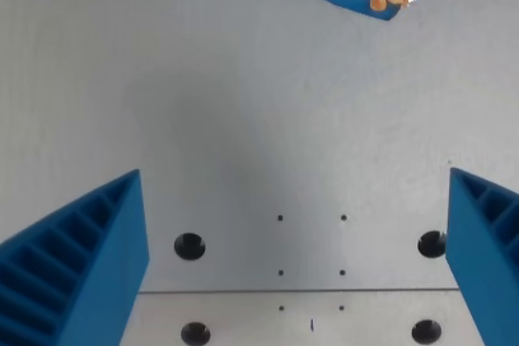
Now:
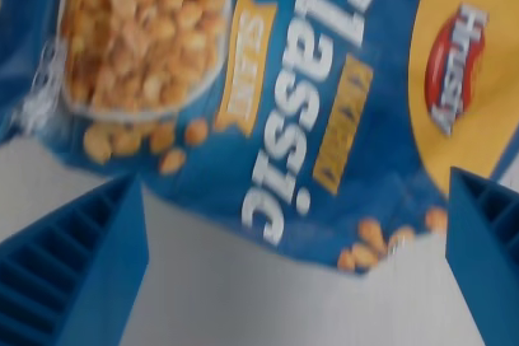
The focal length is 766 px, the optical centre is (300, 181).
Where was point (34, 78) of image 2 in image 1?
out of view
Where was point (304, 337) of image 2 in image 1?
[336, 96]
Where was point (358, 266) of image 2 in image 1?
[389, 4]
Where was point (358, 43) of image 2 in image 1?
out of view
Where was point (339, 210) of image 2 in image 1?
out of view
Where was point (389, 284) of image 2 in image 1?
[414, 42]
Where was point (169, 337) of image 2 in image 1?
[215, 93]
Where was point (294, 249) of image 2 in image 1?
out of view
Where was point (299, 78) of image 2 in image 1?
out of view
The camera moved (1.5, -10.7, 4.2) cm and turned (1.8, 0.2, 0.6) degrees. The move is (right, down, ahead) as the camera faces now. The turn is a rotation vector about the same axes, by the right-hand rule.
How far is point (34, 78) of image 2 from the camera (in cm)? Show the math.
In image 1: out of view, so can't triangulate
Depth: about 27.2 cm
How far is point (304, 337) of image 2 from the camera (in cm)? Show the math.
In image 1: (336, 96)
Lens distortion: small
With the camera's turn undone = (336, 96) rotated by (-1.8, -0.2, -0.6) degrees = (332, 120)
Disparity in y = 120 - 337 = -217 px
Pixels from centre = 120 - 181 = -61 px
Depth = (focal length * move down - pixels from centre * move ahead) / disparity = (766 * (-10.7) - (-61) * 4.2) / (-217) = (-8196.2 - (-256.2)) / (-217) = -7940 / (-217) = 36.6 cm
